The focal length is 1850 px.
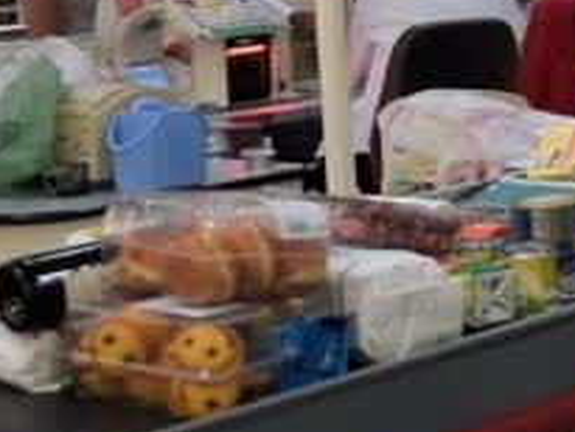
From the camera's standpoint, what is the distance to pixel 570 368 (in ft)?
7.52

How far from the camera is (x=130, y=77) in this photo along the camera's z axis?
4497 mm

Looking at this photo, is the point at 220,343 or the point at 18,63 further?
the point at 18,63

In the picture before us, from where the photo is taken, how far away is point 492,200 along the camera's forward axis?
109 inches

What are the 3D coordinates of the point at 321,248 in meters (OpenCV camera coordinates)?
(0.04, 0.04, 2.23)

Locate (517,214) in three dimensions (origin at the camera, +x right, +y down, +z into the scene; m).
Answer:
(0.32, 0.00, 2.53)

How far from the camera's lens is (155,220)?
2.28 m

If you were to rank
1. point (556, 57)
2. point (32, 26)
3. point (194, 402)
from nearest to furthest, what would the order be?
point (194, 402) → point (556, 57) → point (32, 26)

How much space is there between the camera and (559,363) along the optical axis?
228 cm

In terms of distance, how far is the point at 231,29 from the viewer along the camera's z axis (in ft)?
14.6

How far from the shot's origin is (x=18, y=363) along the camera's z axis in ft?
7.26

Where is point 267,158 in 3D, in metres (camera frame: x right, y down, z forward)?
(-0.04, -0.13, 4.13)

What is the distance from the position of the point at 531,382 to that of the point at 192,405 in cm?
45

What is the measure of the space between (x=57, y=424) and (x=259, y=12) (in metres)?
2.62

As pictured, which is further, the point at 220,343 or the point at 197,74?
the point at 197,74

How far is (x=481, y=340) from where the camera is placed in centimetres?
219

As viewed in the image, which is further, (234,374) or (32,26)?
(32,26)

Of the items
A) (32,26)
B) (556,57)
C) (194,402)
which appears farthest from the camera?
(32,26)

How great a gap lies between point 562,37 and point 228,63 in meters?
0.91

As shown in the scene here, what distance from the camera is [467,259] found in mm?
2382

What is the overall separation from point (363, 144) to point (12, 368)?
262cm

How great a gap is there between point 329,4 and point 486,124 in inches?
18.3

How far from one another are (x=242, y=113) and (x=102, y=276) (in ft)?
7.09
